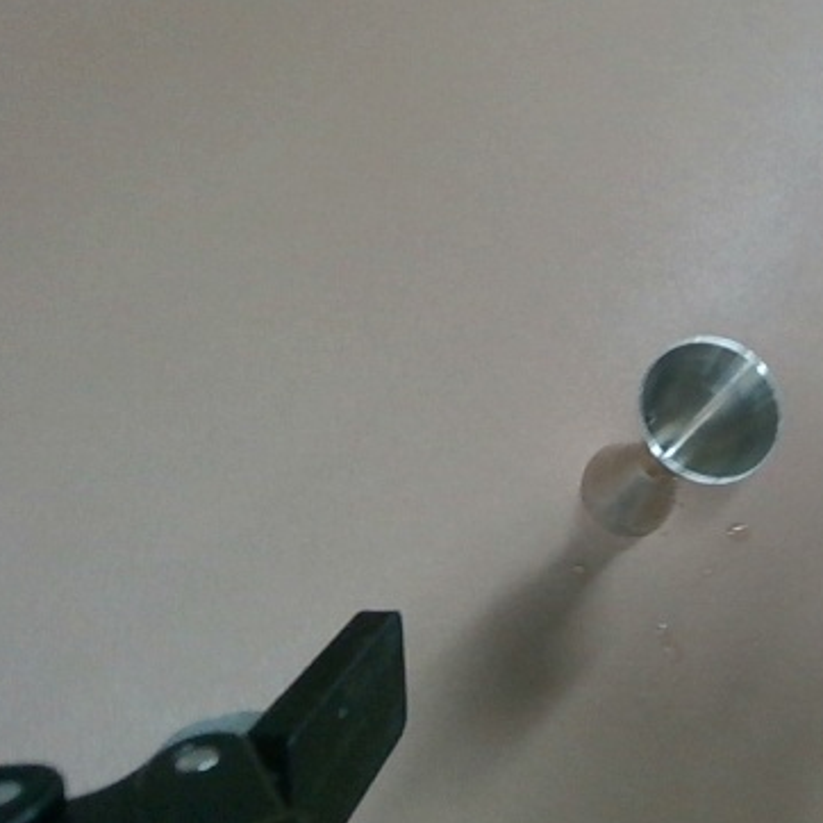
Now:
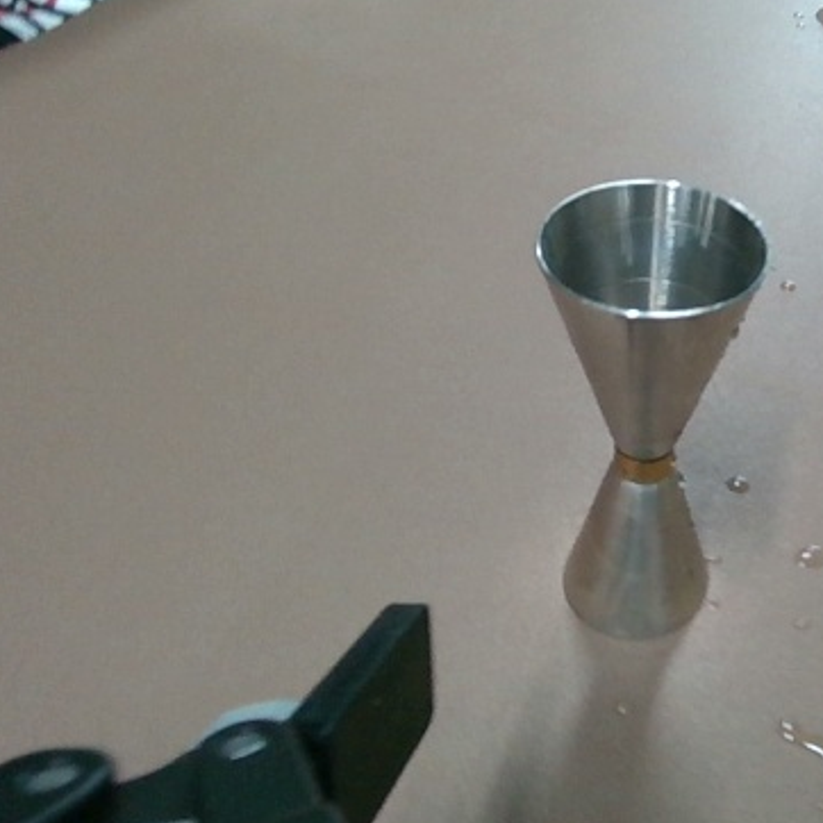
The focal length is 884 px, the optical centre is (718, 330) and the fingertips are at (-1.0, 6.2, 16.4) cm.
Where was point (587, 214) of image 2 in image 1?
[679, 368]
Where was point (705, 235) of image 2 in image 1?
[753, 408]
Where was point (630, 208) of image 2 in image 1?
[710, 372]
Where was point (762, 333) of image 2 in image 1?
[817, 343]
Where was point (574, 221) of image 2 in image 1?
[668, 369]
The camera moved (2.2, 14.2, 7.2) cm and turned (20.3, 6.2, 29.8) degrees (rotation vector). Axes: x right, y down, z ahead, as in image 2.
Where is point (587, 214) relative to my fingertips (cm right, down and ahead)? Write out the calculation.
Match in image 1: (679, 368)
Lens distortion: small
Corrected for the turn = (679, 368) rotated by (-20.3, -6.2, -29.8) degrees = (690, 730)
Disparity in y = 730 − 214 = 516 px
Pixels from centre = 730 − 330 = 400 px
Depth = (focal length × move down − pixels from centre × move ahead) ÷ disparity = (884 × 14.2 − 400 × 7.2) ÷ 516 = (12552.8 − 2880) ÷ 516 = 9672.8 ÷ 516 = 18.7 cm
Right of the camera = (x − centre x) × depth ÷ focal length = (587 − 718) × 18.7 ÷ 884 = -2.8 cm
Down from the camera = (y − centre y) × depth ÷ focal length = (214 − 330) × 18.7 ÷ 884 = -2.5 cm
From the fingertips = (right, down, depth) − fingertips = (-2.8, -2.5, 18.7) − (-1.0, 6.2, 16.4) = (-1.8, -8.7, 2.3) cm
Would closing now pinch that exact spot? no
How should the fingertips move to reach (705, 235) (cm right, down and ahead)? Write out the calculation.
Match in image 1: (753, 408)
Lens distortion: small
Corrected for the turn = (753, 408) rotated by (-20.3, -6.2, -29.8) degrees = (782, 727)
Disparity in y = 727 − 235 = 492 px
Pixels from centre = 727 − 330 = 397 px
Depth = (focal length × move down − pixels from centre × move ahead) ÷ disparity = (884 × 14.2 − 397 × 7.2) ÷ 492 = (12552.8 − 2858.4) ÷ 492 = 9694.4 ÷ 492 = 19.7 cm
Right of the camera = (x − centre x) × depth ÷ focal length = (705 − 718) × 19.7 ÷ 884 = -0.3 cm
Down from the camera = (y − centre y) × depth ÷ focal length = (235 − 330) × 19.7 ÷ 884 = -2.1 cm
From the fingertips = (right, down, depth) − fingertips = (-0.3, -2.1, 19.7) − (-1.0, 6.2, 16.4) = (0.7, -8.3, 3.3) cm
Would closing now pinch that exact spot? no
